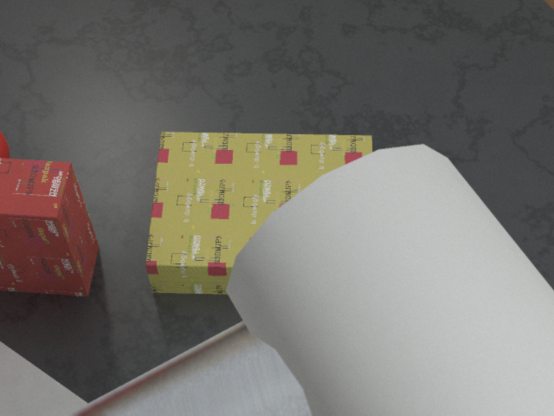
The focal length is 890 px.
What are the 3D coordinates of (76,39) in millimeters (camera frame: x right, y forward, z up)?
(-244, 1082, 205)

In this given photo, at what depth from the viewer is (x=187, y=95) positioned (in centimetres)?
103.5

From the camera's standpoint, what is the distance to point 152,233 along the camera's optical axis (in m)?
0.867

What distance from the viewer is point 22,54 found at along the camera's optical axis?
3.509 ft

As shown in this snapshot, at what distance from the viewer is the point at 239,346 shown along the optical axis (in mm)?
354

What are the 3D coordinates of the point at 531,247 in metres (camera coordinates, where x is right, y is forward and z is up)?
(0.262, 0.926, -0.041)

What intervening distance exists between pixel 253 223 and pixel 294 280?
0.549 meters

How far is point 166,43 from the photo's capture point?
107.8cm

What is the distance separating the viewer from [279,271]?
0.331 metres

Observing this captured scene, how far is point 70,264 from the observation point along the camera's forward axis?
2.754 ft

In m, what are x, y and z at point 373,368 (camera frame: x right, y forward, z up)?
(0.032, 0.301, -0.054)

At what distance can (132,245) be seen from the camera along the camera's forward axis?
0.927 metres

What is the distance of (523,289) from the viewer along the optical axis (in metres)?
0.315
